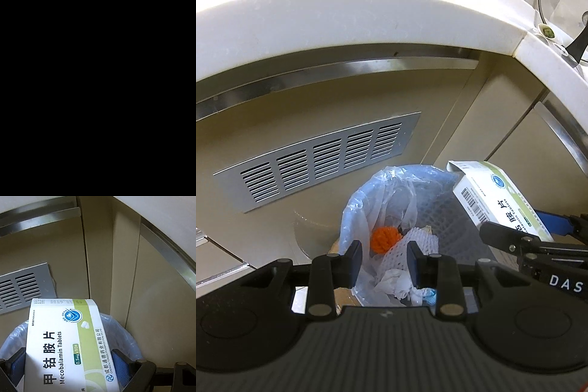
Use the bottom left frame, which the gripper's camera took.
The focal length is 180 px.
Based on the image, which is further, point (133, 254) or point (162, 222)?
point (133, 254)

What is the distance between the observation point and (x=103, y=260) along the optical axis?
0.295m

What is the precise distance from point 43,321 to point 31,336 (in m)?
0.018

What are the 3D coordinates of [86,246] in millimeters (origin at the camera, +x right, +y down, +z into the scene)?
(-15, -70, 266)

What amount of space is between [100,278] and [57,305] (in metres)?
0.164

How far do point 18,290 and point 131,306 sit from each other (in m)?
0.180

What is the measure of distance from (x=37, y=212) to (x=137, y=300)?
0.571 ft

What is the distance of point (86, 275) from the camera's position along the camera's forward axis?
305 mm

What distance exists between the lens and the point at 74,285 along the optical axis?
31.2 centimetres

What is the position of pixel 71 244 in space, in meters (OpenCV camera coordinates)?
(-0.036, -0.072, 0.254)

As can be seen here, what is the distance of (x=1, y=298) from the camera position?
27.2cm

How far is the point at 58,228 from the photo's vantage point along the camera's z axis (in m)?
0.230

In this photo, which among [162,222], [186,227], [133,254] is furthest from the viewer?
[133,254]

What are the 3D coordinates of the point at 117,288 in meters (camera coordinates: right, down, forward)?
(0.033, -0.009, 0.320)

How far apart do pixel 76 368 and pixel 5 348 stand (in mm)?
209

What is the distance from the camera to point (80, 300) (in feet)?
0.578

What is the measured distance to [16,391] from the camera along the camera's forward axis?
0.060 meters

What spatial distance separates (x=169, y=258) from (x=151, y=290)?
2.23 inches

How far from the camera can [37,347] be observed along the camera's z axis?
0.125m

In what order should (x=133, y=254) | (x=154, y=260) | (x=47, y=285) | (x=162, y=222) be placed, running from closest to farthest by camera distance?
1. (x=162, y=222)
2. (x=154, y=260)
3. (x=133, y=254)
4. (x=47, y=285)

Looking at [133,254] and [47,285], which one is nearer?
[133,254]

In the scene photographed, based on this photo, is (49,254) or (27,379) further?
(49,254)

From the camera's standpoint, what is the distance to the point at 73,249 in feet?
0.857
